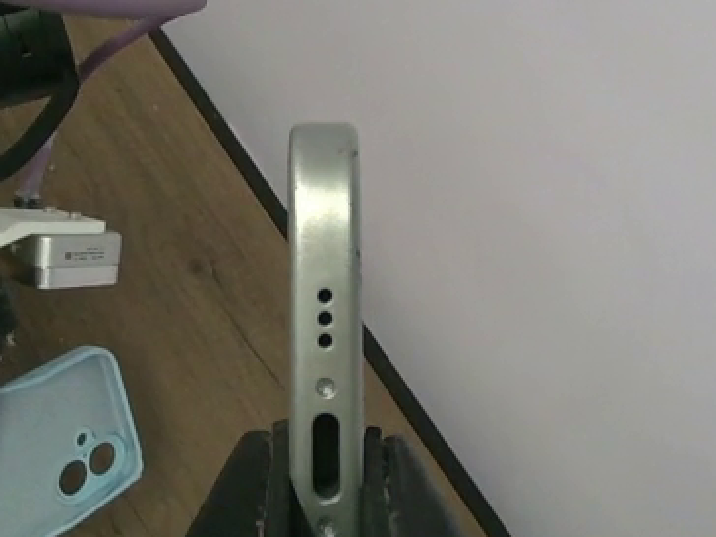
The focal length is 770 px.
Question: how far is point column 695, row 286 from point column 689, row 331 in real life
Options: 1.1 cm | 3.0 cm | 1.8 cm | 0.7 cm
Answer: 3.0 cm

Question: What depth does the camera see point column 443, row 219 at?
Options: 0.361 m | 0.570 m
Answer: 0.570 m

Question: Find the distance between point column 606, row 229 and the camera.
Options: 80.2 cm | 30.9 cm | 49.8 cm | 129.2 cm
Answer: 49.8 cm

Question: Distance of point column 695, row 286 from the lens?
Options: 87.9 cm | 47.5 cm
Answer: 47.5 cm

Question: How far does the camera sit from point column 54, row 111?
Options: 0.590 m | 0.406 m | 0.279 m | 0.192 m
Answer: 0.279 m

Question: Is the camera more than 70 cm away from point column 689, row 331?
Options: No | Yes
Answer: No

